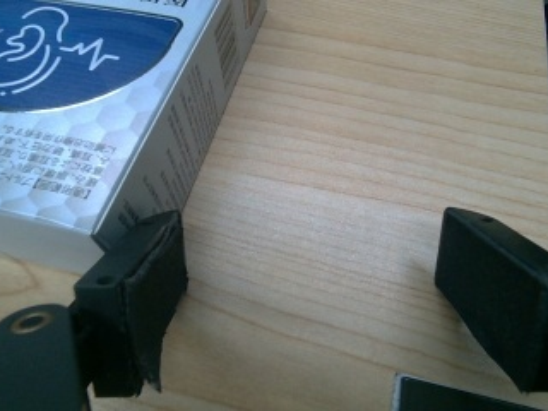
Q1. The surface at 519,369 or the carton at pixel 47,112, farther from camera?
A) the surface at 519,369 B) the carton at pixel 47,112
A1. B

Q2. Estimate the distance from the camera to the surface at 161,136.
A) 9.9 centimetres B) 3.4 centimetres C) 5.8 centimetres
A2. A

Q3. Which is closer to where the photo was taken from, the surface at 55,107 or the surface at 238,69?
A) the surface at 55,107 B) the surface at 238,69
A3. A

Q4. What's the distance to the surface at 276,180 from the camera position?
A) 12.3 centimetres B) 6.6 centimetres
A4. A

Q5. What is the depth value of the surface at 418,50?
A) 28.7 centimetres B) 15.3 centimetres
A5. B

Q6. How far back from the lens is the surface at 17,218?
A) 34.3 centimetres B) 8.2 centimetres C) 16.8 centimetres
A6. B

